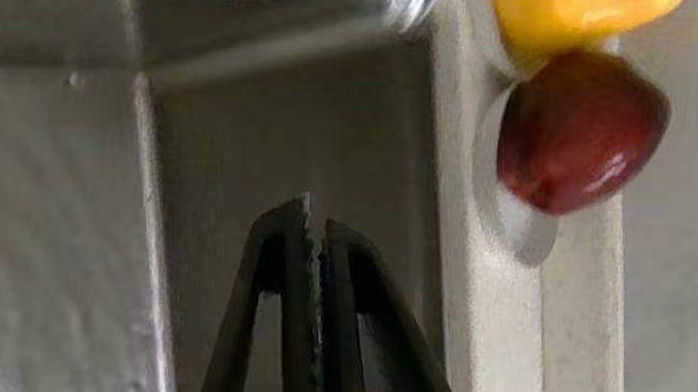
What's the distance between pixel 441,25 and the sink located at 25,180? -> 25.7 centimetres.
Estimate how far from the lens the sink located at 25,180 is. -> 47.6 centimetres.
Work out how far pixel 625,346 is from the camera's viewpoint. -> 53.1 centimetres.
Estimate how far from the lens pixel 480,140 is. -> 46.5 centimetres.
